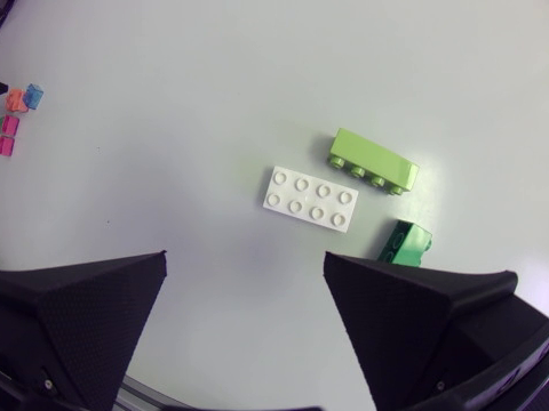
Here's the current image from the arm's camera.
distance camera the dark green brick at (x=404, y=242)
A: 161 millimetres
B: 41 millimetres
C: 82 millimetres
=> A
Measure the straight-line distance from the white eight-stud brick at (x=310, y=199) to the lime brick at (x=373, y=161).
A: 51 millimetres
B: 91 millimetres
=> A
What's the spatial distance between the surface at (x=54, y=204) and the dark green brick at (x=404, y=242)?
A: 525 millimetres
B: 374 millimetres
=> B
Straight-line distance, the surface at (x=270, y=319) to the surface at (x=463, y=265)?
A: 321 millimetres
B: 55 millimetres
C: 99 millimetres
D: 178 millimetres
=> D
Looking at this photo, is the lime brick at (x=373, y=161) farther from the camera than the surface at (x=270, y=319)?
A: No
B: Yes
=> A
